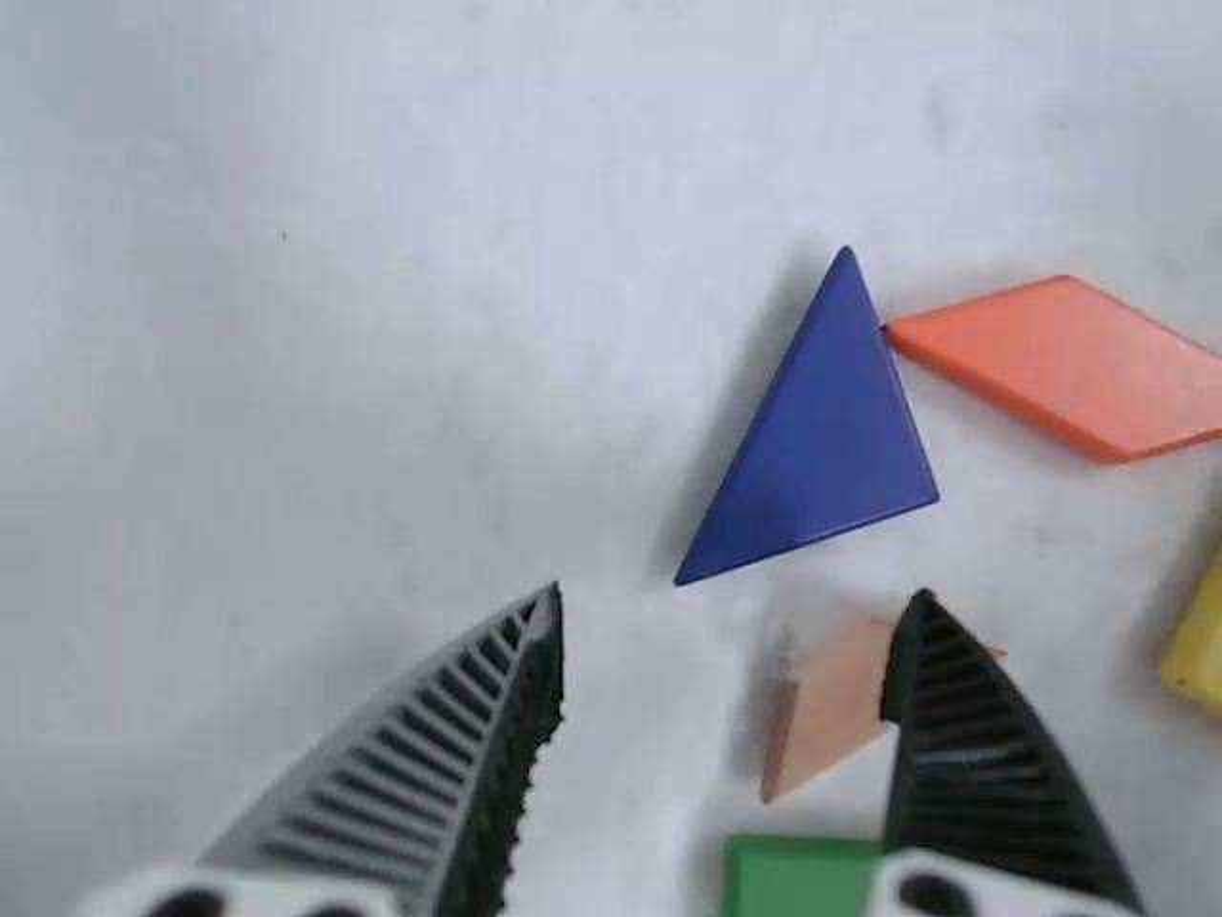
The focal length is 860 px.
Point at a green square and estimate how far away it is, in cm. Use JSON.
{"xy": [793, 877], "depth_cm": 13.7}
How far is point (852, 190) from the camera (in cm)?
15.0
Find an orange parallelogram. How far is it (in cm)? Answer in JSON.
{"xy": [1070, 365], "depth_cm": 14.4}
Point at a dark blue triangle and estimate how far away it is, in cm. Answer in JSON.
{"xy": [821, 440], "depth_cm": 13.9}
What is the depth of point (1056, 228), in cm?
15.0
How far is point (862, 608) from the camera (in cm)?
14.4
